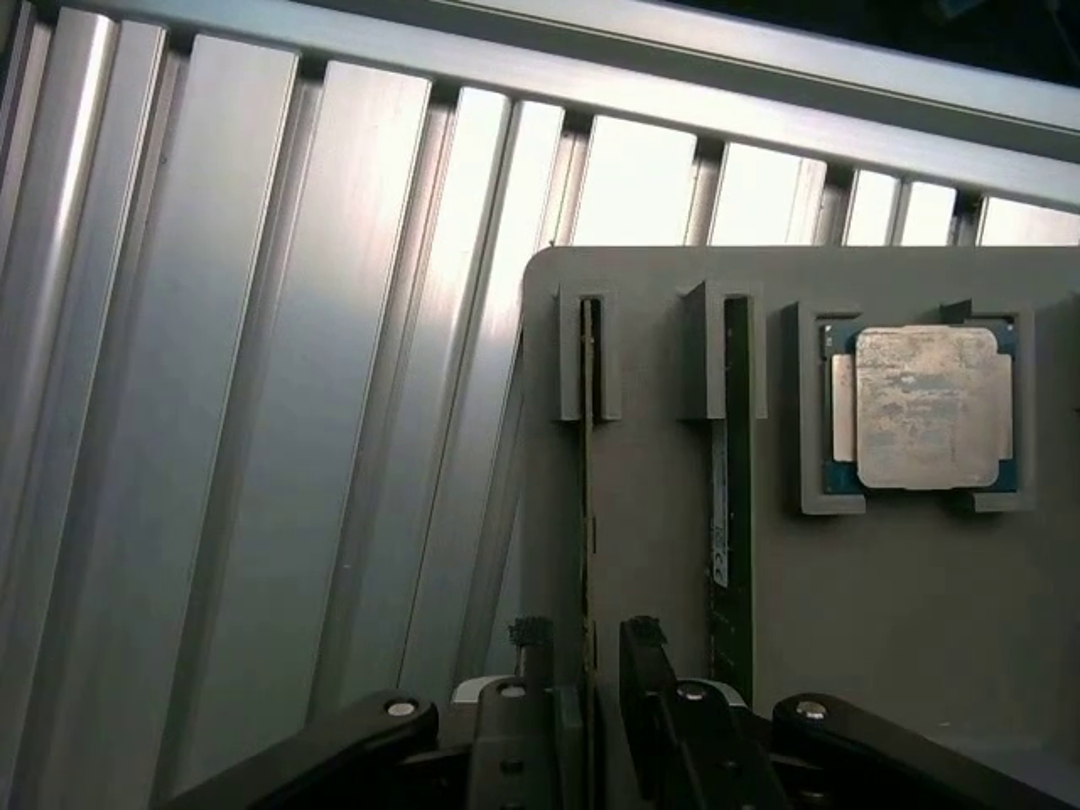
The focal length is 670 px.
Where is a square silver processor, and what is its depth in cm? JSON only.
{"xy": [932, 383], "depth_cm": 17.4}
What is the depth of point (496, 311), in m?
0.193
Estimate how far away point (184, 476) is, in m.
0.190
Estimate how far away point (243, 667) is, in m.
0.189
